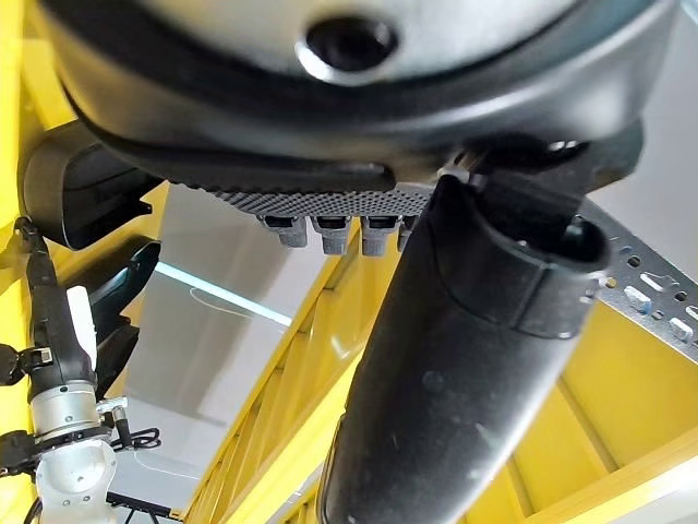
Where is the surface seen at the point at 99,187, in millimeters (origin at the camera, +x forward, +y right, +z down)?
(401, -322, -109)

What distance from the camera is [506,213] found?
0.06 metres

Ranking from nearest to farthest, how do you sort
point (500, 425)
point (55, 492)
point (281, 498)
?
1. point (500, 425)
2. point (55, 492)
3. point (281, 498)

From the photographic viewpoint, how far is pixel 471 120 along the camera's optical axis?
0.05 m

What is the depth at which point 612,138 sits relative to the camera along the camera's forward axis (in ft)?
0.17

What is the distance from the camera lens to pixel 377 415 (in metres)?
0.07

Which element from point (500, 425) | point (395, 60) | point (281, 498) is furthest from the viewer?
point (281, 498)

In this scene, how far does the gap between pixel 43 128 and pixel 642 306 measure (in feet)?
1.93

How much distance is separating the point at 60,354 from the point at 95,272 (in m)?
0.25

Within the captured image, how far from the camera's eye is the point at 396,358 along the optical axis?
2.72 inches

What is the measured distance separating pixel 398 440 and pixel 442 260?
0.134ft

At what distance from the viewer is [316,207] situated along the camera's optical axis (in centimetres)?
10.8

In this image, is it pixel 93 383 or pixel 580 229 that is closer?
pixel 580 229

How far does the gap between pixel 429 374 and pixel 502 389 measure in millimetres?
14

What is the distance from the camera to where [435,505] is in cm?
7.4

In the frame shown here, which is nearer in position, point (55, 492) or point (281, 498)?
point (55, 492)

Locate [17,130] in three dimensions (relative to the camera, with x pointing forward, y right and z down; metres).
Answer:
(0.301, -0.323, -0.137)

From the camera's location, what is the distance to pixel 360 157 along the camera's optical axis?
55 millimetres

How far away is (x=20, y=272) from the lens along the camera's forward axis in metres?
0.36

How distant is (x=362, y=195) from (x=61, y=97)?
1.353 feet

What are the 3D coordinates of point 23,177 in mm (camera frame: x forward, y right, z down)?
(322, -338, -99)

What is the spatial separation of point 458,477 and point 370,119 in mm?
72

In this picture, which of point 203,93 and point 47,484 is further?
point 47,484
